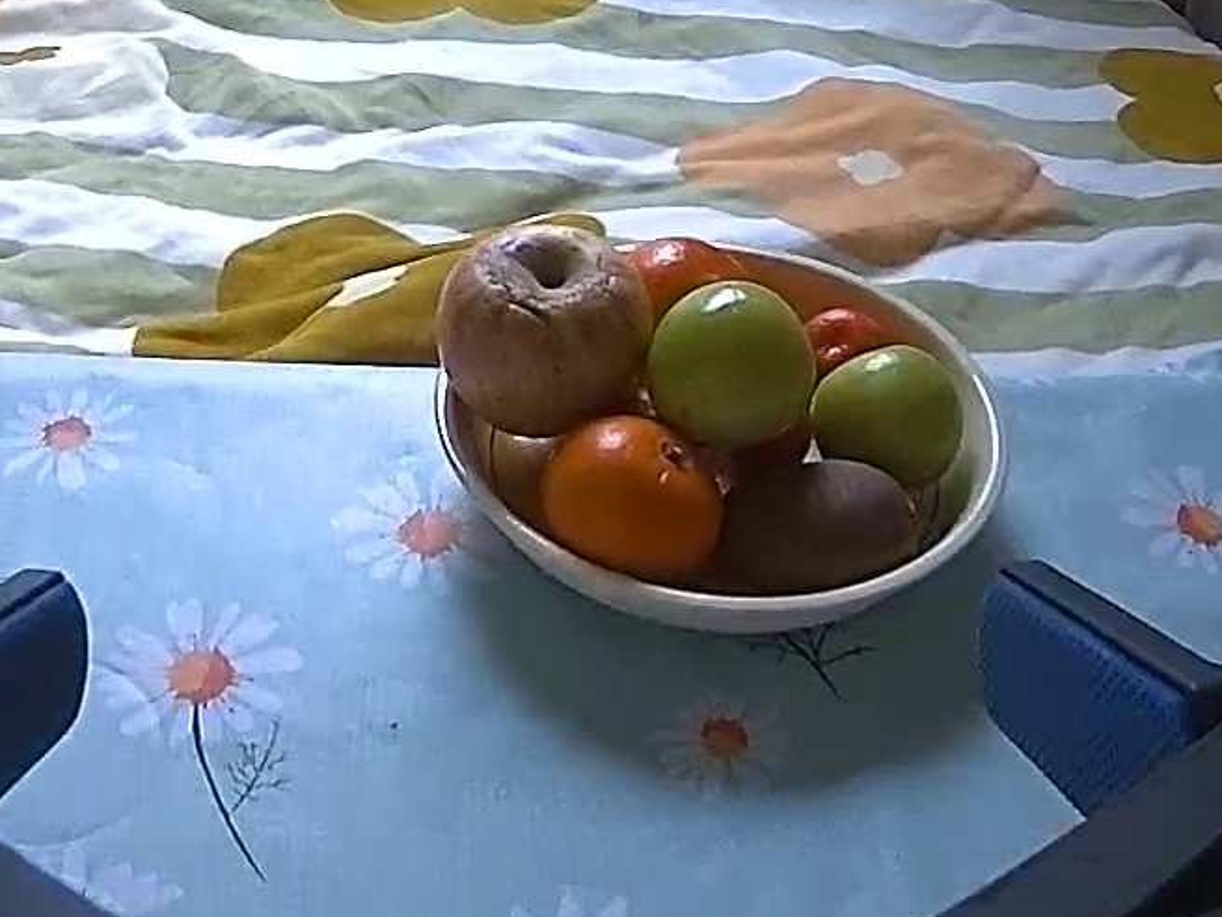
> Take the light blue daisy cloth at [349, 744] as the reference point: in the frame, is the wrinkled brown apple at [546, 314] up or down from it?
up
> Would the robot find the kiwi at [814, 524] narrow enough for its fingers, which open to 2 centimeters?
no
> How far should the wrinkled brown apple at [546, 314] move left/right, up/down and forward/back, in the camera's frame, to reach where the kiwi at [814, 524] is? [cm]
8.4 centimeters to the right, 6.6 centimeters down, 1.4 centimeters back
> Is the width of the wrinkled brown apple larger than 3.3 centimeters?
yes
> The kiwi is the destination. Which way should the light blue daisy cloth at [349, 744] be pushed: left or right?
right
